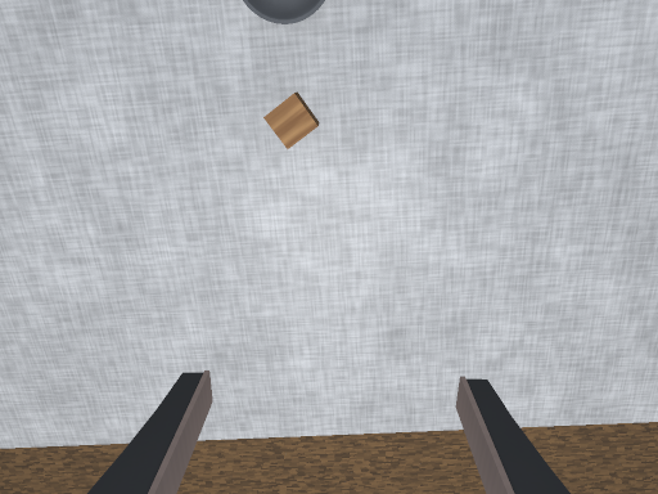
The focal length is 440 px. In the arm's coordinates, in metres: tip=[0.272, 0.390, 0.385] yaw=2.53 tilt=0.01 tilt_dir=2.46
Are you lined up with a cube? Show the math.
Cube: at (292, 120)
Going straight down, the gripper lands at: (334, 162)
Offset right in the image ≈ -0.037 m
Offset up in the image ≈ 0.041 m
Image right, in the arm's axes = (cos(yaw), sin(yaw)) = (cos(2.53), sin(2.53)) = (-0.819, 0.574)
Image up, in the arm's axes = (-sin(yaw), cos(yaw)) = (-0.574, -0.819)
Move = offset right * image right + offset up * image up = -0.037 * (-0.819, 0.574) + 0.041 * (-0.574, -0.819) = (0.007, -0.055) m
Goal = tip + move = (0.272, 0.390) + (0.007, -0.055) = (0.279, 0.335) m
Distance to move = sqrt(0.007^2 + (-0.055)^2) = 0.055 m
Lined up (within 0.02 m)? 0.055 >= 0.02, so no
